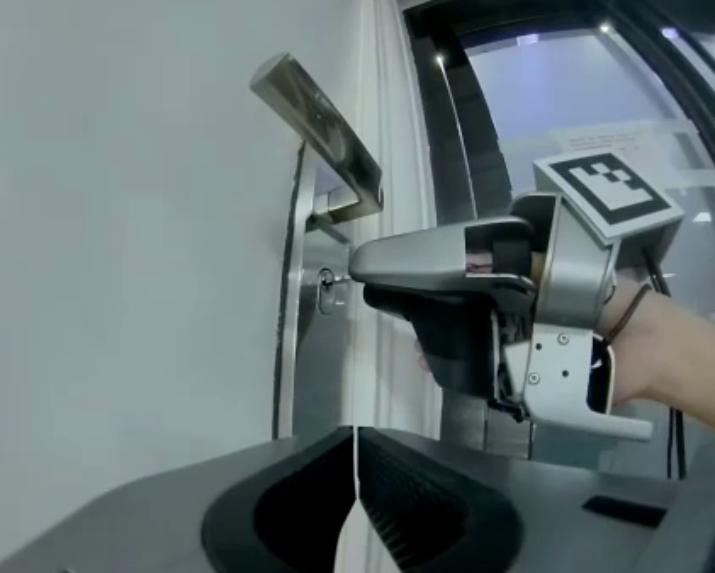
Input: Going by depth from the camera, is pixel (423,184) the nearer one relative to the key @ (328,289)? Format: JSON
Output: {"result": false}
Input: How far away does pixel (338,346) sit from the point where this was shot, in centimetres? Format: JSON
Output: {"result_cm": 20.8}
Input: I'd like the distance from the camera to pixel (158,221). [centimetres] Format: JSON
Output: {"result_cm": 10.7}
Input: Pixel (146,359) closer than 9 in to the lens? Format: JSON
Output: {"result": true}
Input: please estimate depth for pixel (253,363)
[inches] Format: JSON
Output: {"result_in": 5.8}
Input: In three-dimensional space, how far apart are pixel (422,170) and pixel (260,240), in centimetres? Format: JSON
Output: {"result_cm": 28.6}
